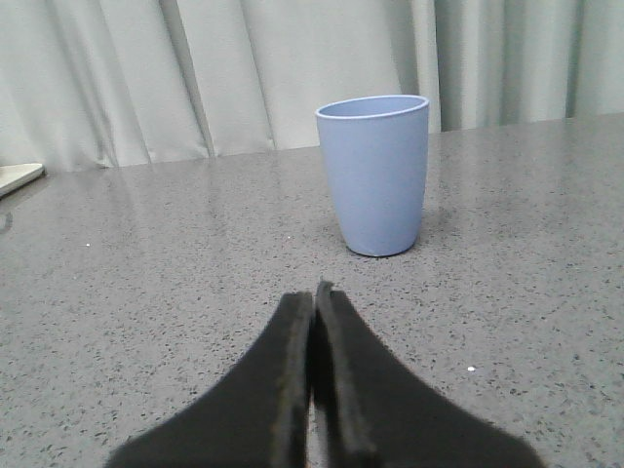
Q: The spot at pixel (104,41) — depth? Answer in millimetres. No need to be exact. Digits only.
A: 608
Q: Measure how far the spot at pixel (89,422) and the spot at pixel (98,17) are from each other. Answer in millimetres. No need to be exact. Digits only.
A: 527
Q: Give me the range from the camera to the spot at pixel (89,422). Answer in millimetres. No need to be exact. Digits only.
A: 227
